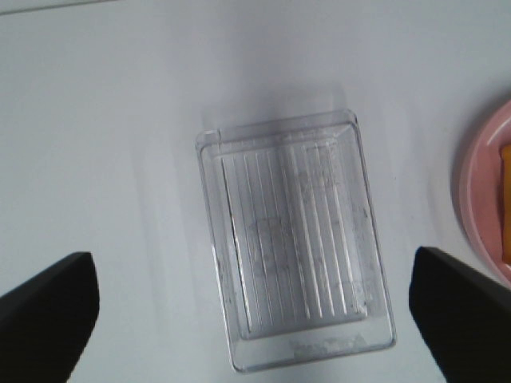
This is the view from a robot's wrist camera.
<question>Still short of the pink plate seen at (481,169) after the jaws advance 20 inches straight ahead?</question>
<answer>No</answer>
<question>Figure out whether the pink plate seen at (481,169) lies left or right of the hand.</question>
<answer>Right</answer>
